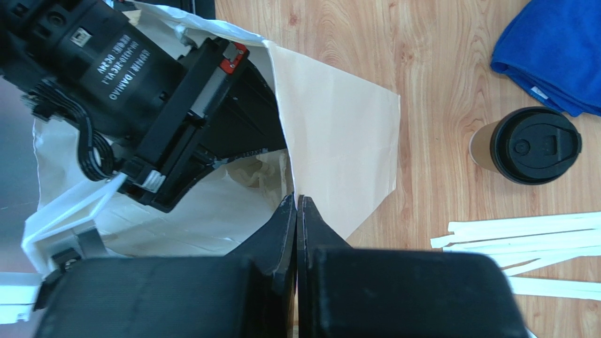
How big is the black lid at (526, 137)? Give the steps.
True span ≈ 8.4 cm
Edges: (507, 116), (561, 175)
Span in the image = √((561 - 507)² + (175 - 116)²) = 80 px
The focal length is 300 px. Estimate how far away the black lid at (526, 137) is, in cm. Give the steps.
Distance = focal length · true span / span in the image = 300 · 8.4 / 80 = 31.5 cm
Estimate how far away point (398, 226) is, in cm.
44.8
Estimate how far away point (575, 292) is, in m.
0.431
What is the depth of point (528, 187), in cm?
42.9
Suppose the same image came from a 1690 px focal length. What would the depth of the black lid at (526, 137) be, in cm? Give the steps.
Distance = focal length · true span / span in the image = 1690 · 8.4 / 80 = 177.4 cm
